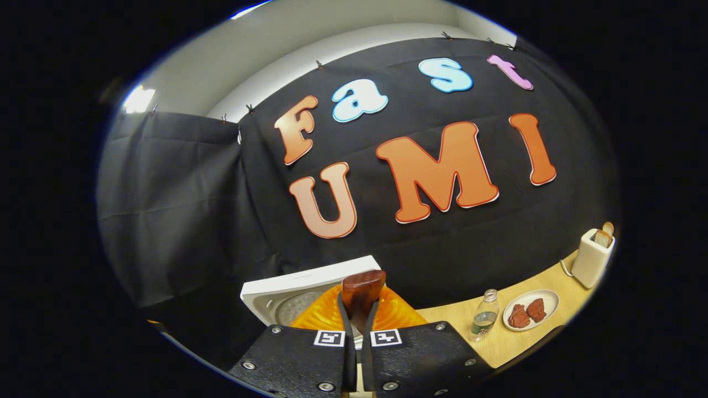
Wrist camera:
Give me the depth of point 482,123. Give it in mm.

That's 439 mm.

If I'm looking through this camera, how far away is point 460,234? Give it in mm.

The camera is 513 mm from point 460,234.

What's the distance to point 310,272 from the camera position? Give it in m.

The camera is 0.238 m from point 310,272.

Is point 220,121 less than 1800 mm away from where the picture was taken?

yes

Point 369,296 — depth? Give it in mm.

About 93 mm.

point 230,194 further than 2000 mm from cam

no

